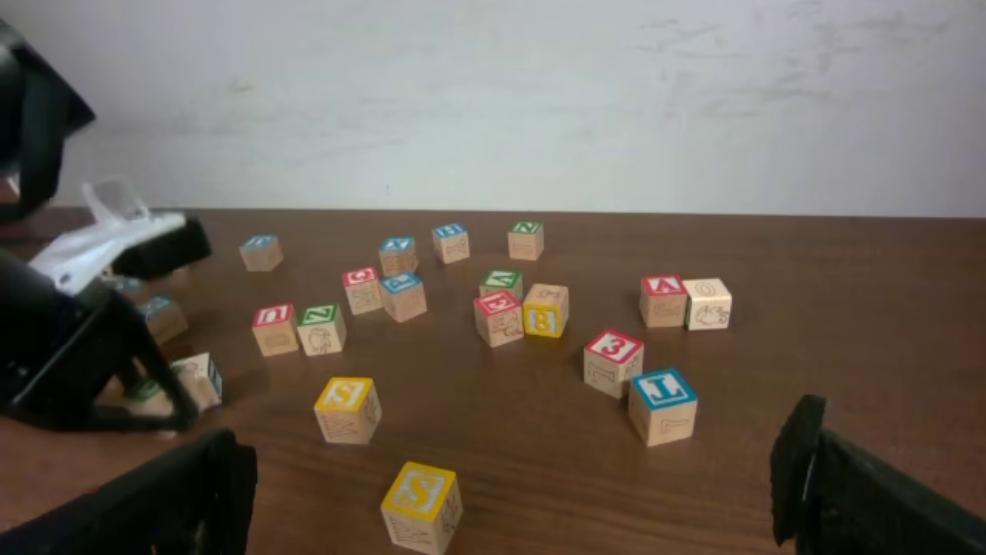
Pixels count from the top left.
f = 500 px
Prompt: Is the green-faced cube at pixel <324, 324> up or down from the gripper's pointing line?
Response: down

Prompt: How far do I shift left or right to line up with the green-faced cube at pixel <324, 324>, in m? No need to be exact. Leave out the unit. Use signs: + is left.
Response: 0.14

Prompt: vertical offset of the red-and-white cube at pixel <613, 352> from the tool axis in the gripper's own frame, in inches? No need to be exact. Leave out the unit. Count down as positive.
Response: 5

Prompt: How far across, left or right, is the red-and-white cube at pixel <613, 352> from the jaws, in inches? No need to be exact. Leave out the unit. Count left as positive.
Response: -3

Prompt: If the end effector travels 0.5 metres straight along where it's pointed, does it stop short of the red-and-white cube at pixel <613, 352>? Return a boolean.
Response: false

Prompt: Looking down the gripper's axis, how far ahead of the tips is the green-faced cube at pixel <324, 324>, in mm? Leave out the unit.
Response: 280

